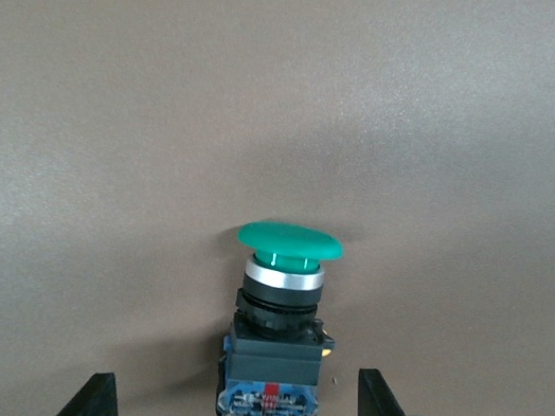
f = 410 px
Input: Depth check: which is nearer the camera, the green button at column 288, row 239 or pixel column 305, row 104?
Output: the green button at column 288, row 239
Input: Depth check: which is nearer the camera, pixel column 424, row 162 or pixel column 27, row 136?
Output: pixel column 27, row 136
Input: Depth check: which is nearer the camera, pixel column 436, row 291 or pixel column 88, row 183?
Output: pixel column 88, row 183
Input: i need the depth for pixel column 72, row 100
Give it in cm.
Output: 15 cm
